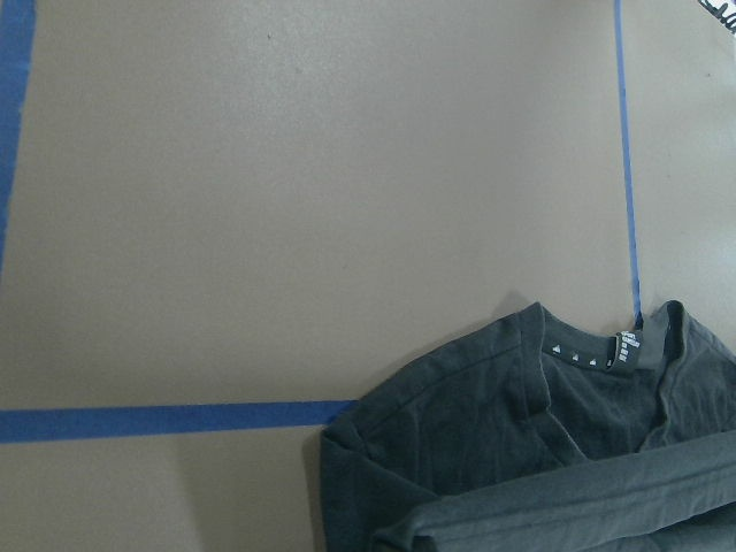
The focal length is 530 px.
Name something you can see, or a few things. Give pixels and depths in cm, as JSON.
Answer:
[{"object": "collar", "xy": [587, 351], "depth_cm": 34.9}]

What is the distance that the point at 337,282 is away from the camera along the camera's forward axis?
0.24 metres

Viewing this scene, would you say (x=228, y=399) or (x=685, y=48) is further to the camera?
(x=685, y=48)

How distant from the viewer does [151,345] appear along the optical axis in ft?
0.62

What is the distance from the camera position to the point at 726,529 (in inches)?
14.17

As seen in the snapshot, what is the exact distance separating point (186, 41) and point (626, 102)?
355mm

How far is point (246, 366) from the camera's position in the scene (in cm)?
21.0

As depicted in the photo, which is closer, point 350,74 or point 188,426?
point 188,426

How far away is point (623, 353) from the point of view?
36.5 centimetres

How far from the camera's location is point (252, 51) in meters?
0.23

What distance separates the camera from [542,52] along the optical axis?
14.30 inches

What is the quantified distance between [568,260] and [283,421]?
226 millimetres

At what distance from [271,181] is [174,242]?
0.05m

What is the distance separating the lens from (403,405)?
0.810ft

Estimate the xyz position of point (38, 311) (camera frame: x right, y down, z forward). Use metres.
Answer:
(-0.106, 0.010, 0.171)

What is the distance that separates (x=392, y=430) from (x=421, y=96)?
17.4 centimetres

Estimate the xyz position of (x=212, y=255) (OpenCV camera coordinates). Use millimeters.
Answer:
(-61, -9, 207)

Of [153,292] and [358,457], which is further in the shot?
[358,457]
